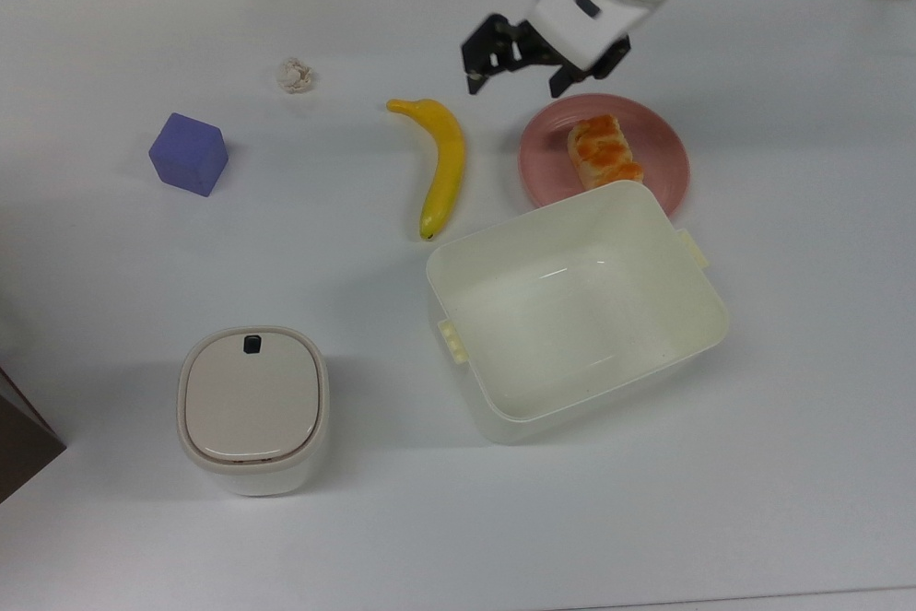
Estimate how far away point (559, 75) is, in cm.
82.6
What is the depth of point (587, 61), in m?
0.628
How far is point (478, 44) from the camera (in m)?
0.740
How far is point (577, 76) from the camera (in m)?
0.798
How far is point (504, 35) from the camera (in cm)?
72.0
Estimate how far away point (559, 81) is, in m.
0.826
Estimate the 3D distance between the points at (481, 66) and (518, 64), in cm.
3.7
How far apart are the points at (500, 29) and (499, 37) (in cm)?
0.9
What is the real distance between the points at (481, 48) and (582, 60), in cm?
13.1
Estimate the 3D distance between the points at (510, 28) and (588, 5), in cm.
11.1
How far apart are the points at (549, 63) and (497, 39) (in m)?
0.077
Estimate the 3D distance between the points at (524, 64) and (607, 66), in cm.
9.1
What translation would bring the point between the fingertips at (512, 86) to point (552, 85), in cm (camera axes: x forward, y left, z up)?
1.1, -4.2, 0.4
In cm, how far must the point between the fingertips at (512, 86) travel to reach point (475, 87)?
5.1
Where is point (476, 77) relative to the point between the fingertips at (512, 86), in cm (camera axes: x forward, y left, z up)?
-4.0, 4.1, -0.1
